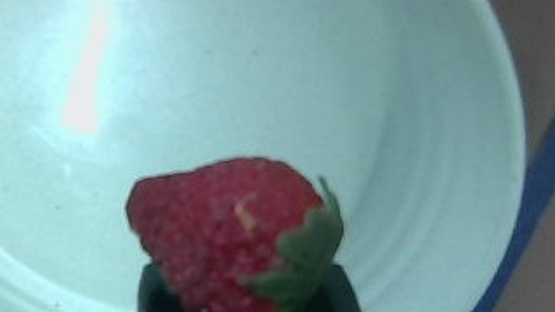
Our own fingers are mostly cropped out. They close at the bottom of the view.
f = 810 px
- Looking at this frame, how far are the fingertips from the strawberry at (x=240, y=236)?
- The gap is 1.2 in.
